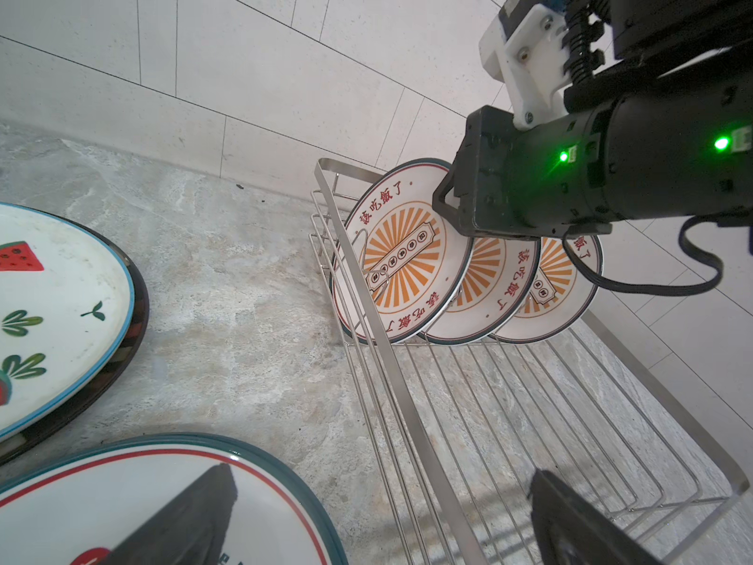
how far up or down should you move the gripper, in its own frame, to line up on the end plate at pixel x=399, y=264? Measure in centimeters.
2.2 down
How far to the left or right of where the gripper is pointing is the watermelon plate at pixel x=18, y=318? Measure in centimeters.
23.8 to the left
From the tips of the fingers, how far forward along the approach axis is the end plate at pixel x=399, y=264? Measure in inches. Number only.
9.1
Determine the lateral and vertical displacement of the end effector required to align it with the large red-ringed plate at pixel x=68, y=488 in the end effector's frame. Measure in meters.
0.153 to the left; 0.058 down
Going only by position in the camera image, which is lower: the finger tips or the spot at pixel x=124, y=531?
The spot at pixel x=124, y=531.
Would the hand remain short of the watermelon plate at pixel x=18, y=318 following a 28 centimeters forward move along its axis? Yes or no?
No.
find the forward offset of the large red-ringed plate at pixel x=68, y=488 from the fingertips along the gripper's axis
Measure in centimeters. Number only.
3.9
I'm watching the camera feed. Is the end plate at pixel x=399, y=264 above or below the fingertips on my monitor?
Above.
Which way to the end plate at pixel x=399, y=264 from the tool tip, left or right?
right
